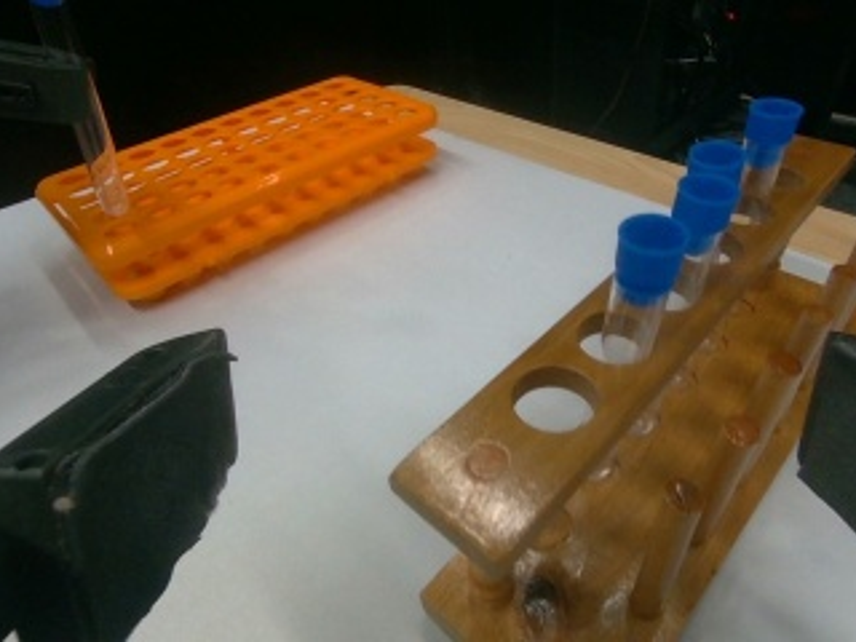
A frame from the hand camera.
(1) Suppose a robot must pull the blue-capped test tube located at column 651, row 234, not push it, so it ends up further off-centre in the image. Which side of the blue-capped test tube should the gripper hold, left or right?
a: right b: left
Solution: a
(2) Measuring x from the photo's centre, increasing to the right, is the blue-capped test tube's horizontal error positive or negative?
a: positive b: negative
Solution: a
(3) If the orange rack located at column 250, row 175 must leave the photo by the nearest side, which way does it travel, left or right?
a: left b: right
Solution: a
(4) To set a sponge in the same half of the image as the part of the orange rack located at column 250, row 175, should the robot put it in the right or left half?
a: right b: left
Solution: b
